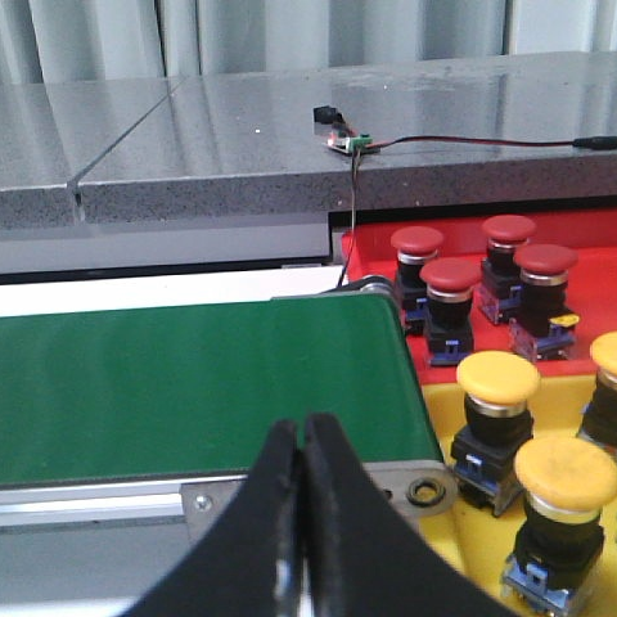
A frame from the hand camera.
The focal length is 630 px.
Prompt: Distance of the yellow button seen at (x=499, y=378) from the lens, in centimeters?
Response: It's 29.5cm away.

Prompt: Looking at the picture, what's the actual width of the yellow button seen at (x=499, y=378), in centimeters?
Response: My estimate is 3.7cm.

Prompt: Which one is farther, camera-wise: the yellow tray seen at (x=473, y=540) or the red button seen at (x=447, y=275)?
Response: The red button is further away.

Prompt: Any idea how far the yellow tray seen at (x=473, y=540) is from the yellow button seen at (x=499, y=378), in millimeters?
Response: Somewhere around 83mm.

